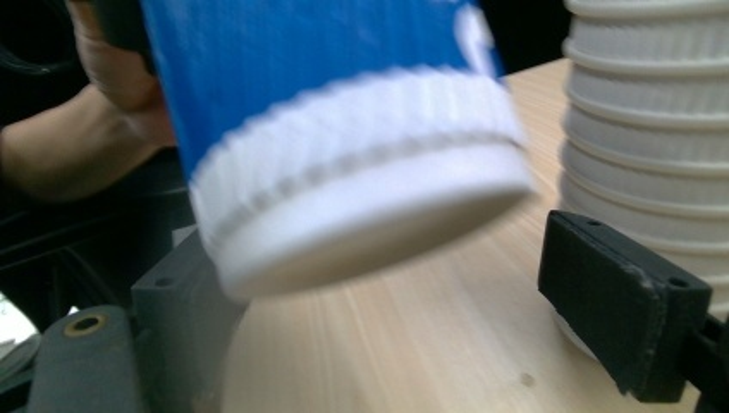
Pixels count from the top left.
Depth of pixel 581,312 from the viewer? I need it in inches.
3.3 inches
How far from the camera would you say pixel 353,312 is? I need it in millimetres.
234 millimetres
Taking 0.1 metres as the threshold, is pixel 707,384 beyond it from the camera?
No
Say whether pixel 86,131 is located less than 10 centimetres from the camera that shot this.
No
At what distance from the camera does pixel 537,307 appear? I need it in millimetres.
206 millimetres
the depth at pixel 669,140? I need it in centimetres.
11.3 centimetres
